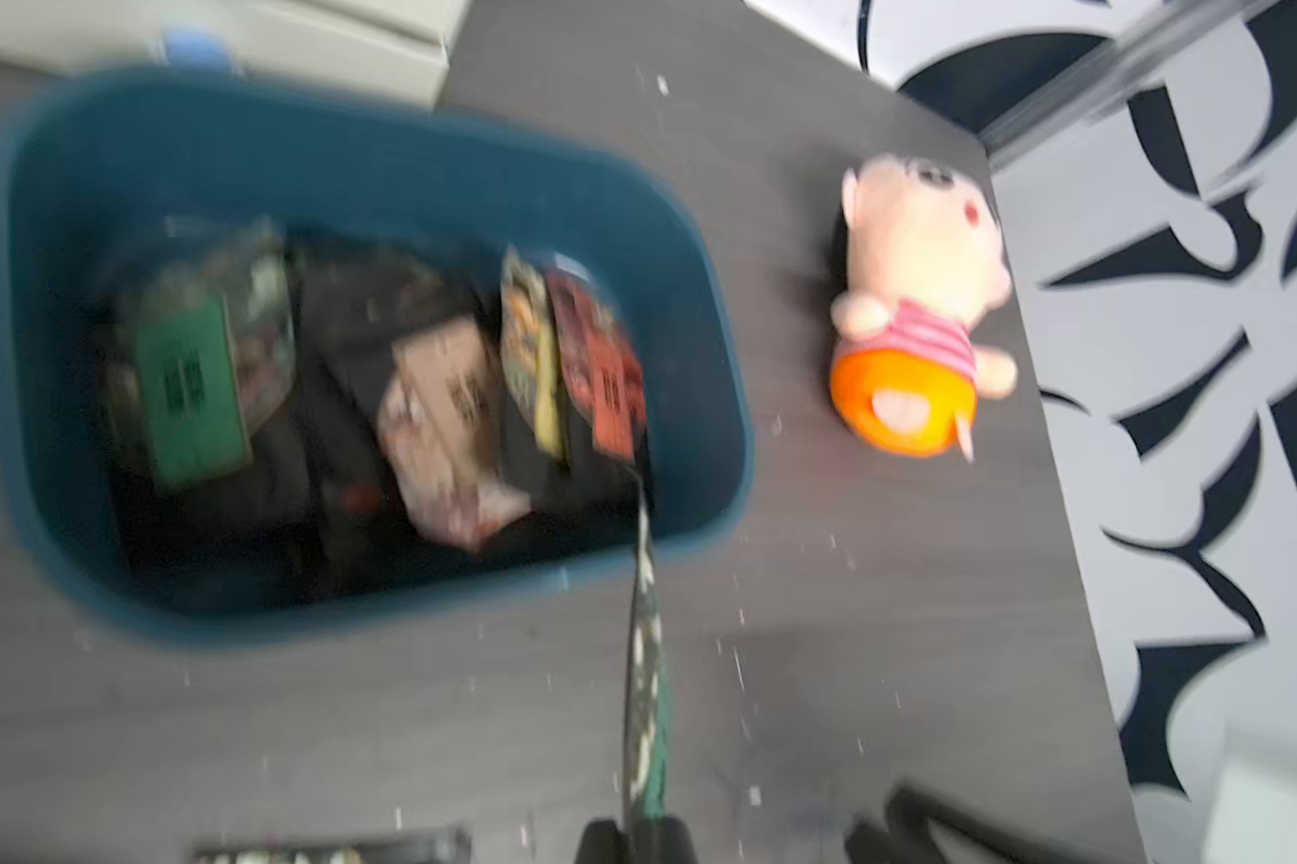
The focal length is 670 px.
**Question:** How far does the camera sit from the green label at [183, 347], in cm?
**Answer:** 21

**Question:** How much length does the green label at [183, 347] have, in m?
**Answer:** 0.05

